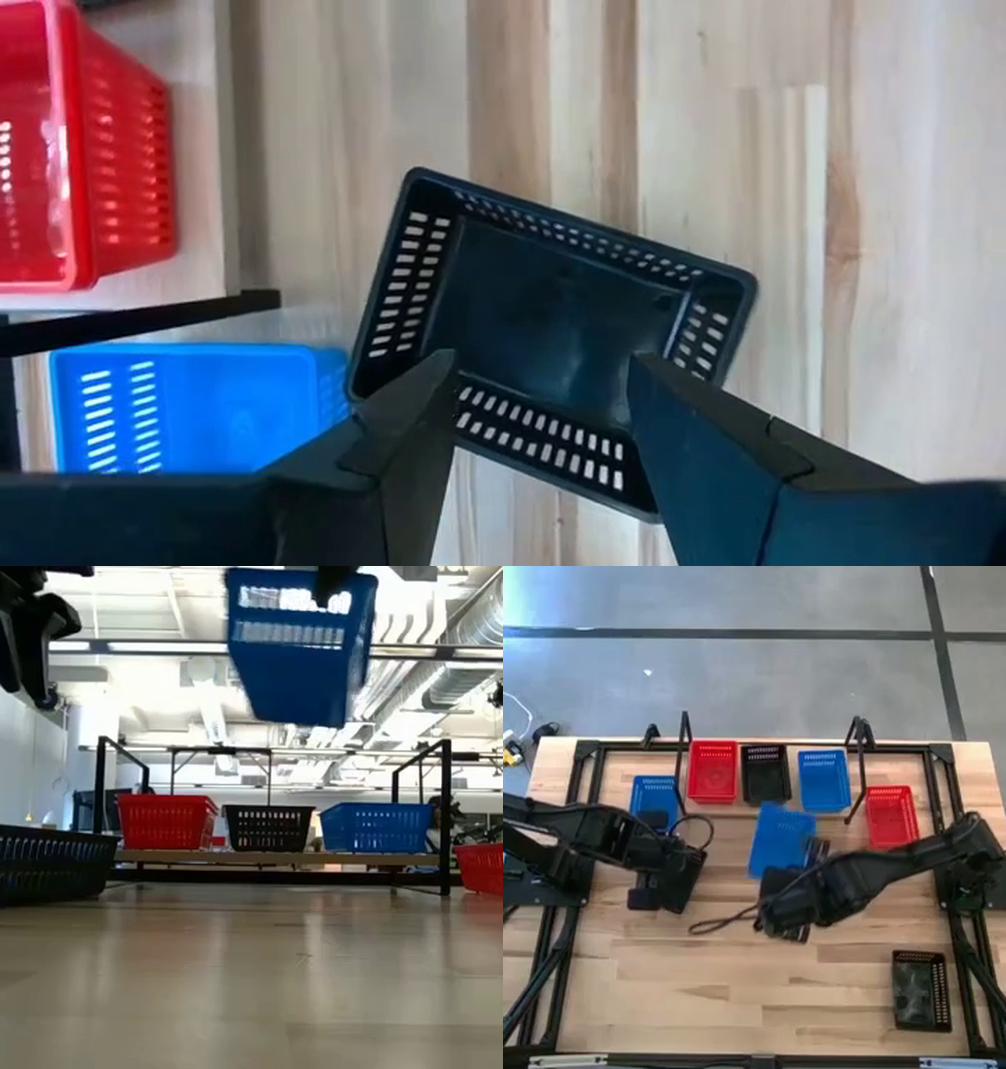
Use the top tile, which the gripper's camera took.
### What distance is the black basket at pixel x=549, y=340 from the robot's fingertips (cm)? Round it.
approximately 17 cm

